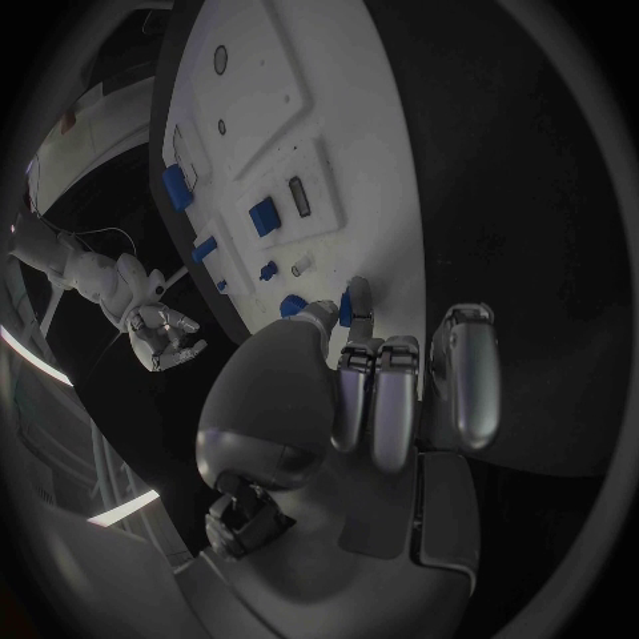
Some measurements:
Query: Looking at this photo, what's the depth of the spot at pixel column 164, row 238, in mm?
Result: 1082 millimetres
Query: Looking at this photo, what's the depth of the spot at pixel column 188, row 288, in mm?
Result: 1286 millimetres
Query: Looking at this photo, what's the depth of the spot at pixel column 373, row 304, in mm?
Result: 147 millimetres
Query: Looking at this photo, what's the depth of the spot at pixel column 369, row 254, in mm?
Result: 124 millimetres
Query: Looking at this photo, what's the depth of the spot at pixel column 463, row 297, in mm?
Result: 101 millimetres
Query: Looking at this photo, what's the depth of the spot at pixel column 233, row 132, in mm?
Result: 111 millimetres
